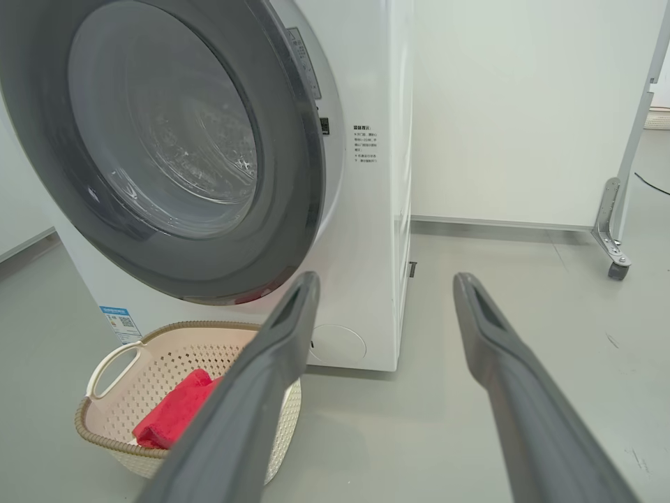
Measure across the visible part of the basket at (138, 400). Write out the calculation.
Actual span ≈ 22.2 cm
Endpoints: (105, 448), (196, 322)
Apparent span = sqrt((196 - 105)^2 + (448 - 322)^2) = 155 px
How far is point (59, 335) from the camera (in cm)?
77.9
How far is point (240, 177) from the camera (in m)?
0.499
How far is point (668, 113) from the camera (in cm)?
243.8
